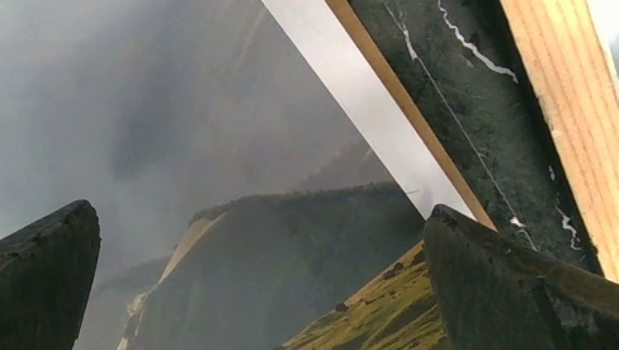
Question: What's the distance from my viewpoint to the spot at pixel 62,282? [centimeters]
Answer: It's roughly 12.0 centimeters from the lens.

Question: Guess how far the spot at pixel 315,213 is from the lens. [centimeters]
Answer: It's 15.8 centimeters away.

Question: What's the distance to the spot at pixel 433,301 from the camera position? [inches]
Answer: Roughly 6.9 inches from the viewpoint.

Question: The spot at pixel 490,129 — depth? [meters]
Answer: The depth is 0.147 meters.

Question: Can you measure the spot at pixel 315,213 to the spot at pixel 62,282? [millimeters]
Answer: 69 millimeters or so.

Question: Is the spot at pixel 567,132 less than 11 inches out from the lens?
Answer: yes

